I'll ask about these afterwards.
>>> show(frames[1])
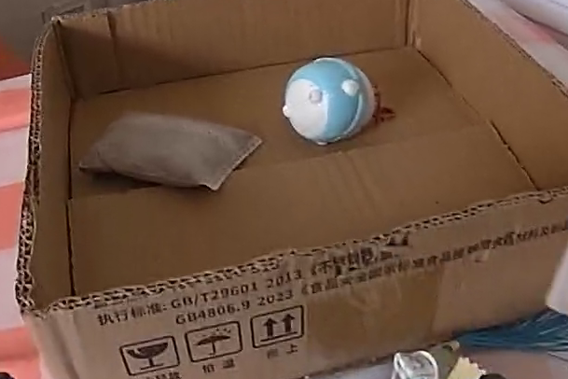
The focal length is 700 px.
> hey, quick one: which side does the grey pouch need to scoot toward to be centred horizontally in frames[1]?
Right.
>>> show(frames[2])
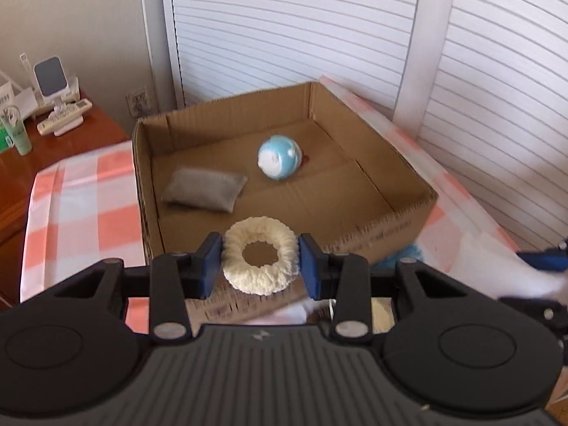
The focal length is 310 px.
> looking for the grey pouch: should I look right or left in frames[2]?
Left.
